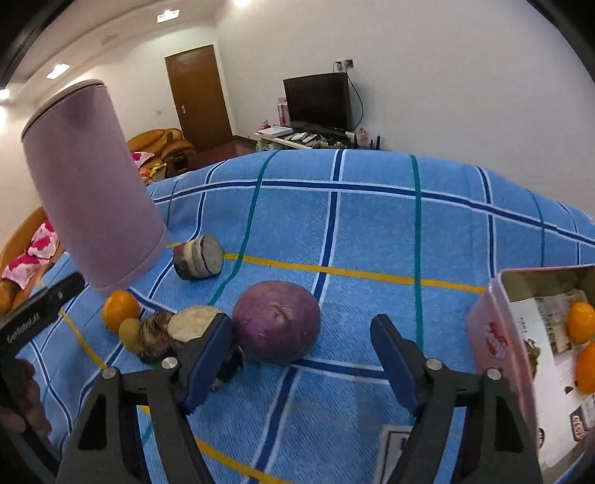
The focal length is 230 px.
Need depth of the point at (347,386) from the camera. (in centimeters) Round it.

Around 12 cm.

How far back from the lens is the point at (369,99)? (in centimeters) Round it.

Looks like 122 cm.

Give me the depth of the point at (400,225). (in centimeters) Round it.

It's about 18 cm away.

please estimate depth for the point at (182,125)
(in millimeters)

Around 3152 mm.

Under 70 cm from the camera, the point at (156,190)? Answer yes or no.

Yes.

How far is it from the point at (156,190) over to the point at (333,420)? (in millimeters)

Best guess: 383 mm.

